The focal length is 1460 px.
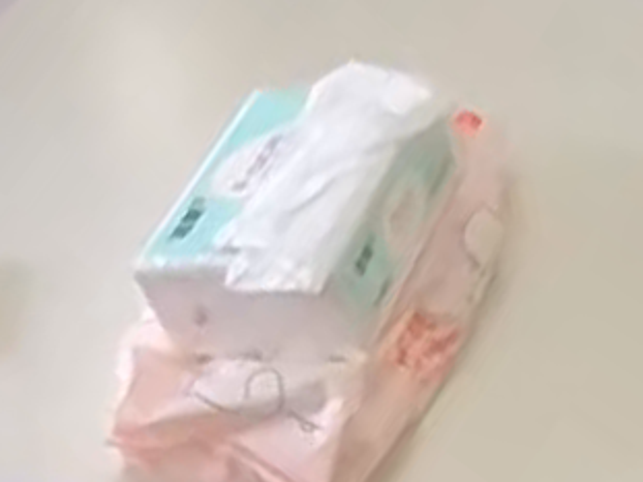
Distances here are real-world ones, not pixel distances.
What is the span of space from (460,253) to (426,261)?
24 mm

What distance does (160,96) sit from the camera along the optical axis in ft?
3.394

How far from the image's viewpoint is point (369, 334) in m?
0.615

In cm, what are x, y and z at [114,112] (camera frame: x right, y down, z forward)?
(-14.4, -8.9, 102.0)

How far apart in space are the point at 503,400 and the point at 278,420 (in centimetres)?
12.0

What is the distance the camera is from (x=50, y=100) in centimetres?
101.4

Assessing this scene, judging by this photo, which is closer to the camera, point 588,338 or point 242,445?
point 242,445

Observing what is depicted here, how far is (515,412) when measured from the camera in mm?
665

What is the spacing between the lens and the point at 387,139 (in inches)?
24.33

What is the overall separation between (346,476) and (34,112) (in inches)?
18.71

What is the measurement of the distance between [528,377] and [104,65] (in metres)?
0.476

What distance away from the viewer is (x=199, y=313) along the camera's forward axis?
2.092 feet

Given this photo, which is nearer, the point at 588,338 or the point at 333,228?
the point at 333,228

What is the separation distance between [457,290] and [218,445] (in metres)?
0.138

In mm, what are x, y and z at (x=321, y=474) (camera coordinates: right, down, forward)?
(0, 97, 599)

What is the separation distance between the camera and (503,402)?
669mm

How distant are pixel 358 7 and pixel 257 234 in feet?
1.577

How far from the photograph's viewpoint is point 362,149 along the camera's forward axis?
615 mm

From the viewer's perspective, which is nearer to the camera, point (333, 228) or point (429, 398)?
point (333, 228)

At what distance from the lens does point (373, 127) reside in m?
0.626

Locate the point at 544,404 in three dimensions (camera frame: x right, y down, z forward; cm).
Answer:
(10.2, 7.5, 66.8)
